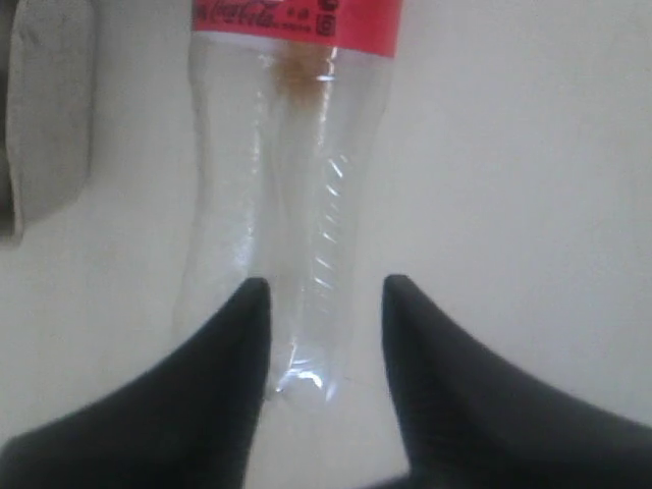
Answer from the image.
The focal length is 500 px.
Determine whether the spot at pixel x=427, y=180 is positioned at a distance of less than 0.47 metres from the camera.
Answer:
Yes.
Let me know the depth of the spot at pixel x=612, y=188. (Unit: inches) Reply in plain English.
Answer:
The range from the camera to the spot at pixel x=612, y=188 is 7.5 inches.
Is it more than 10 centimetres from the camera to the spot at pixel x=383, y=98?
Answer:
Yes.
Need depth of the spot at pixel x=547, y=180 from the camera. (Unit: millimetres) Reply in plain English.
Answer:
The spot at pixel x=547, y=180 lies at roughly 193 millimetres from the camera.
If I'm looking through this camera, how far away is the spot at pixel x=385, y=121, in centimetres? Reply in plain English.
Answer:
Measured from the camera, the spot at pixel x=385, y=121 is 19.4 centimetres away.
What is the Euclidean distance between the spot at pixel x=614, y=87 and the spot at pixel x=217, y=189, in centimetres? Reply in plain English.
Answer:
In the real scene, the spot at pixel x=614, y=87 and the spot at pixel x=217, y=189 are separated by 15.5 centimetres, point to point.
